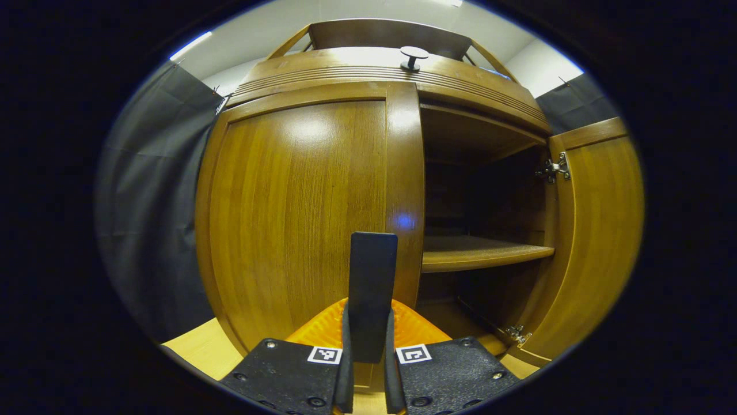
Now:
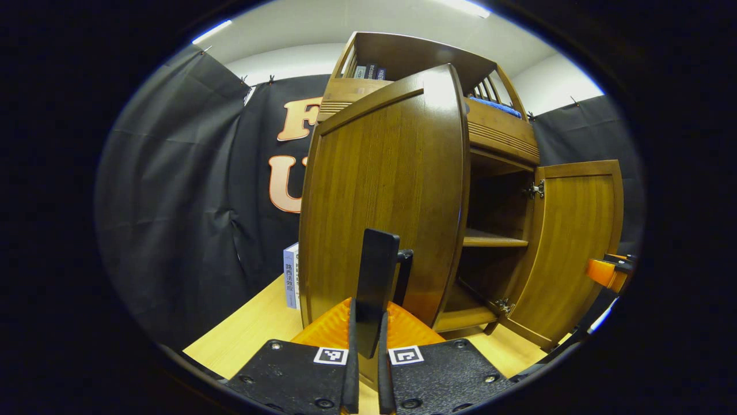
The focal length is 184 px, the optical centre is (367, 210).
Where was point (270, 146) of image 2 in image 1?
hidden
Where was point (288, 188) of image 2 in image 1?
hidden
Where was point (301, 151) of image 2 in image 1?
hidden
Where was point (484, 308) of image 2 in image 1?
[491, 337]
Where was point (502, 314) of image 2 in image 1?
[514, 344]
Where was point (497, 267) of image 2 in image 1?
[510, 285]
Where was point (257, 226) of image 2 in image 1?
hidden
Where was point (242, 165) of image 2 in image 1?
hidden
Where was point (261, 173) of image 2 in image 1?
hidden
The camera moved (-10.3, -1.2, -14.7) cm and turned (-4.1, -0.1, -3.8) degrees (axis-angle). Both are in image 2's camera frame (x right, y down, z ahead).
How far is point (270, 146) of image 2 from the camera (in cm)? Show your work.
Match in image 1: hidden, so can't triangulate
Depth by eye ≈ 86.2 cm
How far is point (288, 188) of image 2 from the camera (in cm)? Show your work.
Match in image 1: hidden, so can't triangulate
Depth by eye ≈ 88.4 cm
